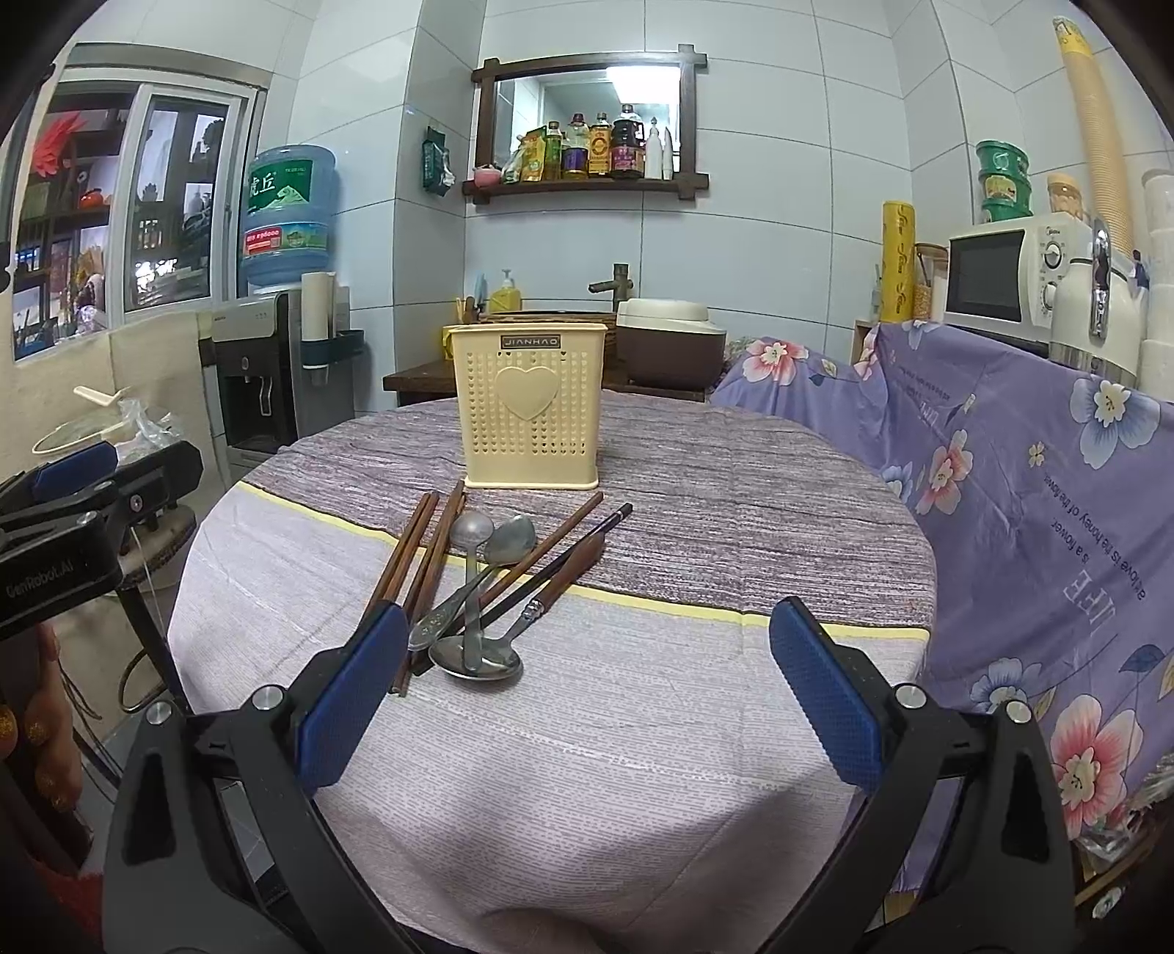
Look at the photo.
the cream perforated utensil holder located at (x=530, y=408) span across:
5.1 inches
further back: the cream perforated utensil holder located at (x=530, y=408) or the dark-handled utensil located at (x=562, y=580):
the cream perforated utensil holder
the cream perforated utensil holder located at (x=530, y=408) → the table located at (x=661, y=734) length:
11.8 inches
